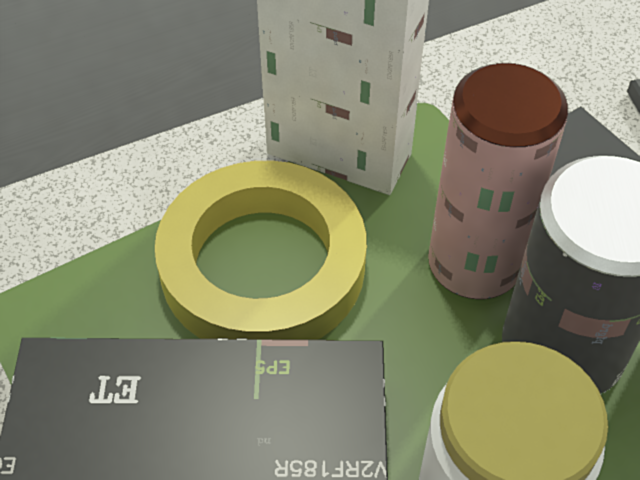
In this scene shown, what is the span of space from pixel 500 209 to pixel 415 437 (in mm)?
122

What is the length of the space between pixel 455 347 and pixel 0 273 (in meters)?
0.257

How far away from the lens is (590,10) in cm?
68.8

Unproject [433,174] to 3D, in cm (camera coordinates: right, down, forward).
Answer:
(6.9, -4.0, 60.0)

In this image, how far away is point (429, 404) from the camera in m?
0.509

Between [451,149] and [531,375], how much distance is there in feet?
0.396

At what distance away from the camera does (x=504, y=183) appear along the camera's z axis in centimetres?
46.1

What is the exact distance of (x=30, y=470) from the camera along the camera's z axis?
1.469 ft

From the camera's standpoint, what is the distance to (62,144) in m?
1.026

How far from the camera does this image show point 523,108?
1.471 feet

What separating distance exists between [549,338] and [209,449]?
6.61 inches

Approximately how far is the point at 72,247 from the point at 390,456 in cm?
21.9

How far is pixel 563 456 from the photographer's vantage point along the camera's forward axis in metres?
0.384

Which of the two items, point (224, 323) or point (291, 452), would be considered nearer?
point (291, 452)

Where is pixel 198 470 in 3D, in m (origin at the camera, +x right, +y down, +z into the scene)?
(-0.055, 0.104, 0.448)

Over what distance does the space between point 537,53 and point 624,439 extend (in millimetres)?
279

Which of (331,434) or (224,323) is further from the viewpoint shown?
(224,323)

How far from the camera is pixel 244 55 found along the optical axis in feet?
3.436

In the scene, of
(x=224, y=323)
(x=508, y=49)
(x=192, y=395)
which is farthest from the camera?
(x=508, y=49)

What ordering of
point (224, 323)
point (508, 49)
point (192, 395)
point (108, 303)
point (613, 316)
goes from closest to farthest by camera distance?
point (613, 316), point (192, 395), point (224, 323), point (108, 303), point (508, 49)

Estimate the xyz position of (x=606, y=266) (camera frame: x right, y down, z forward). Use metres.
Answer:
(0.120, 0.011, 0.414)

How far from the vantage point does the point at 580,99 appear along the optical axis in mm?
637

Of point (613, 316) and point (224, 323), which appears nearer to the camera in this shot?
point (613, 316)
